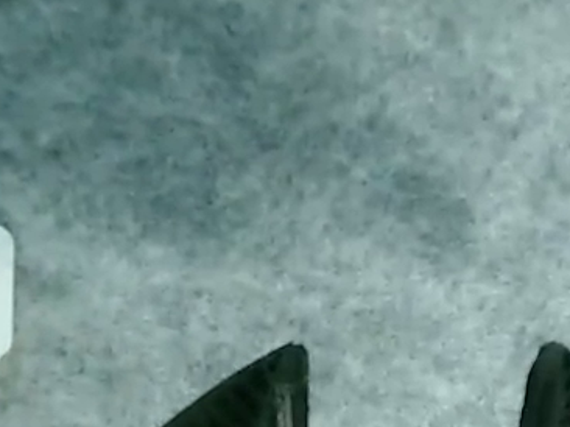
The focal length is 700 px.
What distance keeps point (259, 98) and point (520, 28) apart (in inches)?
1.97

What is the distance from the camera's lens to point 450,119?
13.2 cm

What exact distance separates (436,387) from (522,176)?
49mm

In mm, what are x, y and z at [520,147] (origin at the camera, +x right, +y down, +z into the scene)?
(45, -13, 132)

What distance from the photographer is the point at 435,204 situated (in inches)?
5.39

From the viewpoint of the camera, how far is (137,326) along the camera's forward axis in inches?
5.93

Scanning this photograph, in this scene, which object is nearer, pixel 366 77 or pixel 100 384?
pixel 366 77

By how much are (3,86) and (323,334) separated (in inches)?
3.06

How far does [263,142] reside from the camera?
0.14m

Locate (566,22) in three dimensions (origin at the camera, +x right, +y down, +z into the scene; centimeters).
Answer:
(5.1, -3.5, 12.5)

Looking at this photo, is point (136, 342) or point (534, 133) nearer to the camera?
point (534, 133)

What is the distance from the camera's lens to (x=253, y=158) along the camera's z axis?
0.14m

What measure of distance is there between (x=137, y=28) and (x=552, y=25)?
2.98 inches

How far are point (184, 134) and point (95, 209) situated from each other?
0.94 inches

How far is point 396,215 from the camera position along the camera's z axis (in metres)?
0.14

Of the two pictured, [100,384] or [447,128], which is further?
[100,384]

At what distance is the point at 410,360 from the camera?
0.482ft

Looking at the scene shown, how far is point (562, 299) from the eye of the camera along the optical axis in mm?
140

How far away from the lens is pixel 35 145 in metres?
0.14

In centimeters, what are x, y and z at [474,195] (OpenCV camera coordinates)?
(3.7, -0.4, 13.6)
